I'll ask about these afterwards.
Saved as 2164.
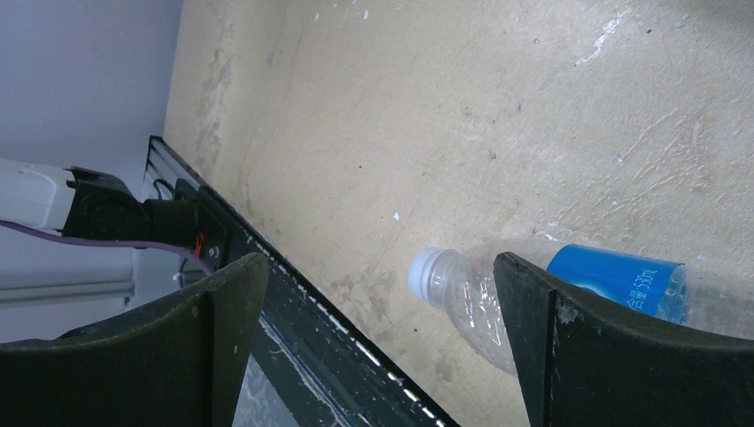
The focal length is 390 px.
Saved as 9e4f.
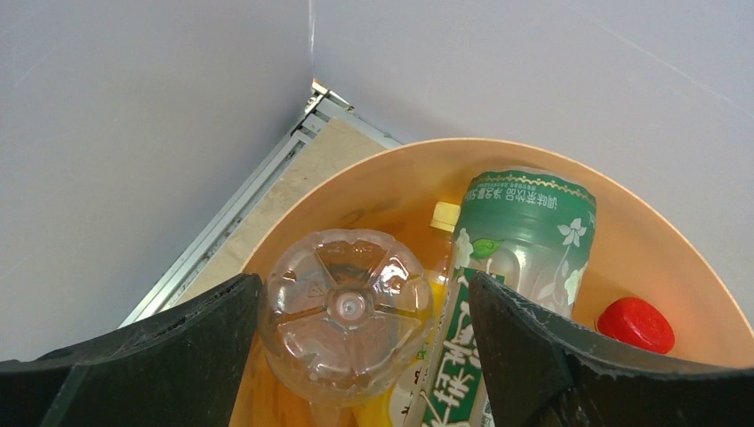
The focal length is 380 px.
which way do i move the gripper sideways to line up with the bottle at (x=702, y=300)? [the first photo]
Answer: Right.
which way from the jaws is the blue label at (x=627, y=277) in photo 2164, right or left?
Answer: Right.
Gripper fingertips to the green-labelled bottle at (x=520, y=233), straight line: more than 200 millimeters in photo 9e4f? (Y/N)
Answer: N.
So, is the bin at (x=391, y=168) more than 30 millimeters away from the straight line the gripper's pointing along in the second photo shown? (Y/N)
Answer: N.
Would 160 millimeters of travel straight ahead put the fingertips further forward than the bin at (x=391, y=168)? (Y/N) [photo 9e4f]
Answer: Y.
